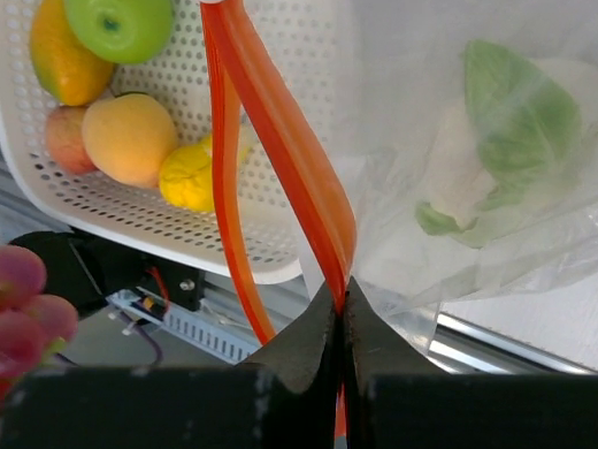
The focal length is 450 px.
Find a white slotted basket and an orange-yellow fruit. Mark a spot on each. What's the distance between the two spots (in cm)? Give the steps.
White slotted basket: pixel (296, 24), depth ≈ 34.8 cm
Orange-yellow fruit: pixel (130, 134), depth ≈ 37.4 cm
Offset across the image ≈ 16.0 cm
Depth offset = 37.4 − 34.8 = 2.6 cm
Total distance = √(offset across the image² + depth offset²) = √(16.0² + 2.6²) = 16.2 cm
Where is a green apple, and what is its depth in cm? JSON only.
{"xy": [120, 15], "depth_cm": 34.7}
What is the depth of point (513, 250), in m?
0.343
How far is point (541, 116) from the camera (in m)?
0.308
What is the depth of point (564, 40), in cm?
29.5
